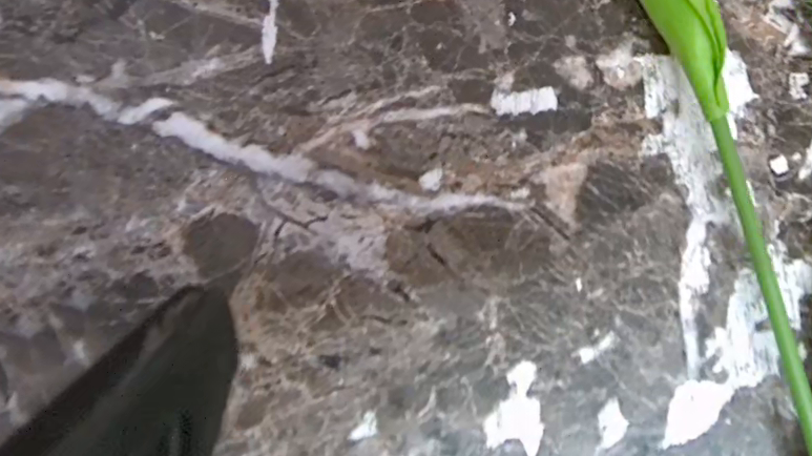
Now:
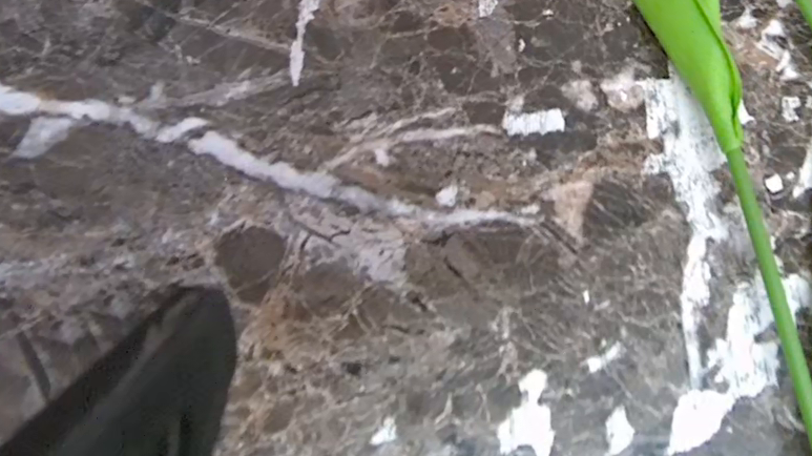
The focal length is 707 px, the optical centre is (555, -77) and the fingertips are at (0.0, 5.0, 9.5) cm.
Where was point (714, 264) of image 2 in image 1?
[714, 249]
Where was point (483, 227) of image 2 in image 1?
[470, 212]
